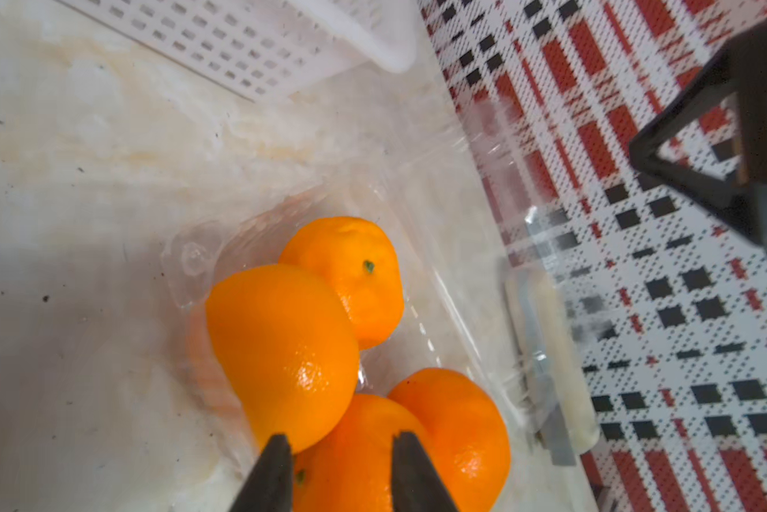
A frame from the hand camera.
Input: A point one quarter of the way from the small round bright-orange fruit near column 458, row 415 toward the orange near column 277, row 321 lies on which side of the small round bright-orange fruit near column 458, row 415, right or left?
Output: left
Input: Is the pixel column number of the container near column 220, row 247 lower than that of the image's centre column?
Output: yes
Input: To wedge a folded napkin into the gap between the orange near column 277, row 321 and the small round bright-orange fruit near column 458, row 415, which side of the orange near column 277, row 321 should it go against, from the camera's view: right or left?
Output: right
